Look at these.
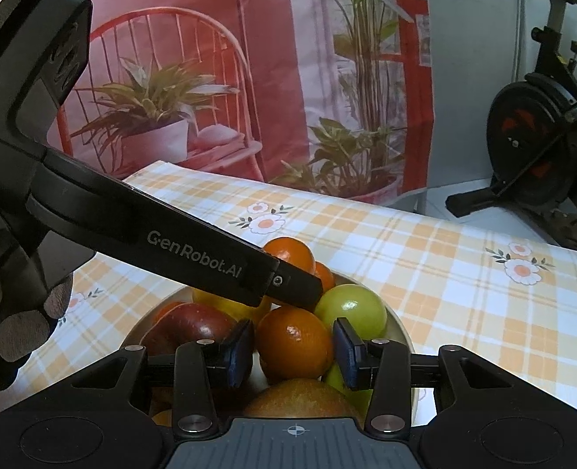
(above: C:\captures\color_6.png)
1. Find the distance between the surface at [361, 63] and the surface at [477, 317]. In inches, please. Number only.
26.2
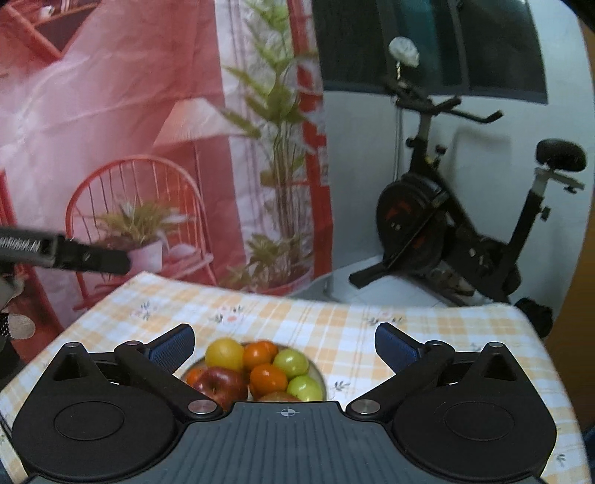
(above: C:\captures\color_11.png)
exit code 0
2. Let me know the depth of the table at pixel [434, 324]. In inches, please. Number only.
16.1
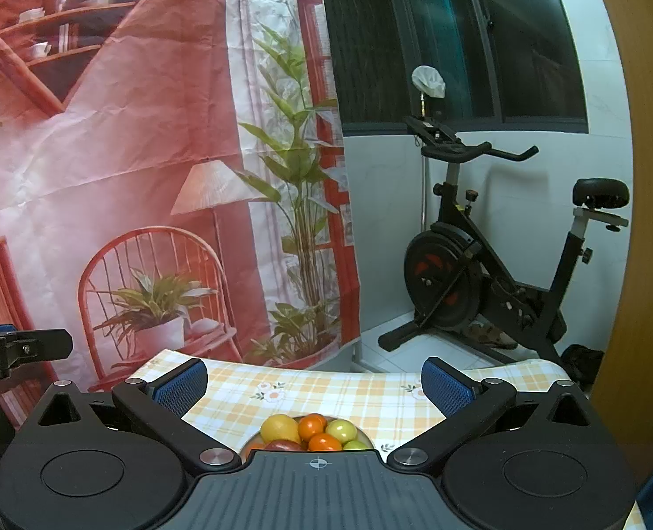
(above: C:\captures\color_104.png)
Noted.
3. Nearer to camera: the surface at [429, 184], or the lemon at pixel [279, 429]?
lemon at pixel [279, 429]
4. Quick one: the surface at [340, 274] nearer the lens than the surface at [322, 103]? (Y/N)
N
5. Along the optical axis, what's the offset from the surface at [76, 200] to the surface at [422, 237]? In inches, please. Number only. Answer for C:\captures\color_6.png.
9.2
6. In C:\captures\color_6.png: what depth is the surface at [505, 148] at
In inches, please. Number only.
40.5
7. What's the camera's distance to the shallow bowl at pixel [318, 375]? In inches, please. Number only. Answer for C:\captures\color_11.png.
12.7
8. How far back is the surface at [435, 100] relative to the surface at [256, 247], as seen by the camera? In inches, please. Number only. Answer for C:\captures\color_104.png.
26.3
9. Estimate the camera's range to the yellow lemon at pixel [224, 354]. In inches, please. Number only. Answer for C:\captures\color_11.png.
13.1
